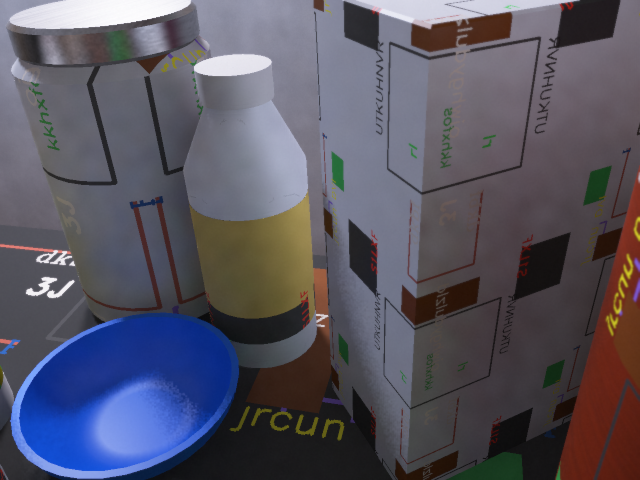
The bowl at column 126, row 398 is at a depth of 0.259 m.
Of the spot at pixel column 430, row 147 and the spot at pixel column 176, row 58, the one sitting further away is the spot at pixel column 176, row 58.
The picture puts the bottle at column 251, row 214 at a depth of 0.233 m.
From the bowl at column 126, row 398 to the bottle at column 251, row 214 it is 0.103 m.
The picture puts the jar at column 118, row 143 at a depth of 0.243 m.
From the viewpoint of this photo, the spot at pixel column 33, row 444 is 0.220 m away.
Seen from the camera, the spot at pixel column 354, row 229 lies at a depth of 0.193 m.
